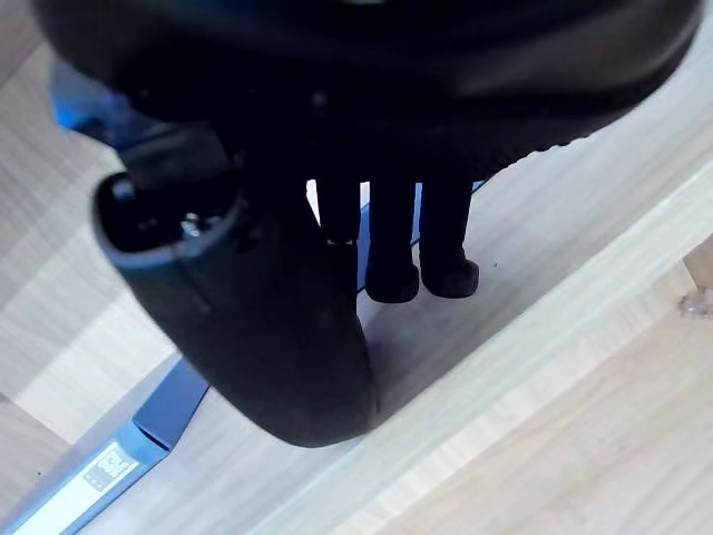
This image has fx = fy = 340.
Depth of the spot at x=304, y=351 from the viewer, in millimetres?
~69 mm
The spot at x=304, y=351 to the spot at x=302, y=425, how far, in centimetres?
~2.6 cm
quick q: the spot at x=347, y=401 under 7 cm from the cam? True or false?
false
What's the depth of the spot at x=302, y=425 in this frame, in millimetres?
~83 mm
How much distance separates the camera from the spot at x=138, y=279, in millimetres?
~50 mm
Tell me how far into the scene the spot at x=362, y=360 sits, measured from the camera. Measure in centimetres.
~8.7 cm
